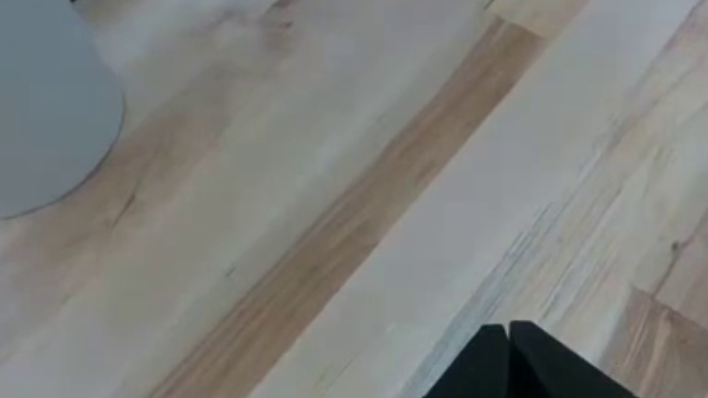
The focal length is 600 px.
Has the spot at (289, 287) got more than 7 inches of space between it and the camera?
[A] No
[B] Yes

[B]

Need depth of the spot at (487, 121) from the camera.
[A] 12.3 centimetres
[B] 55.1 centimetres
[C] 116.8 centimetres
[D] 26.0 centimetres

[D]

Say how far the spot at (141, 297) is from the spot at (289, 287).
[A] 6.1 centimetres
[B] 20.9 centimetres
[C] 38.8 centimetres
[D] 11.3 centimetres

[A]

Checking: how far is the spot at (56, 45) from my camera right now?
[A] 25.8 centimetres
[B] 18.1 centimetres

[A]

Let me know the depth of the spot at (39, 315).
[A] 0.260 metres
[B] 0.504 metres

[A]

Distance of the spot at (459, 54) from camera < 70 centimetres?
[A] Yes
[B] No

[A]

